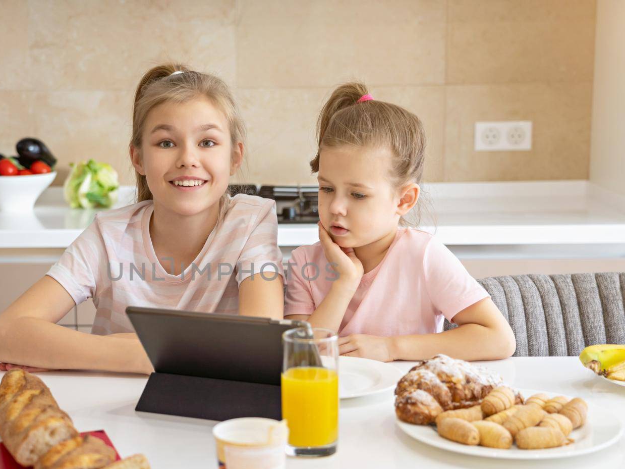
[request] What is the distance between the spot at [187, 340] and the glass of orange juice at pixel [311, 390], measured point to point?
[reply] 24 cm
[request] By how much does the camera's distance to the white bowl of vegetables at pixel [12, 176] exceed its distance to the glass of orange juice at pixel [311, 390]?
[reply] 184 cm
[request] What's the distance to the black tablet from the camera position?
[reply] 168 cm
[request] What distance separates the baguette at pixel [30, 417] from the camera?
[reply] 153 cm
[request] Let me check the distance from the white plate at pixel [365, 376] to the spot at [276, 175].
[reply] 196 cm
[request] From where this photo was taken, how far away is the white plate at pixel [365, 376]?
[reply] 181 cm
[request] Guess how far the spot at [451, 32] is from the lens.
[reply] 360 cm
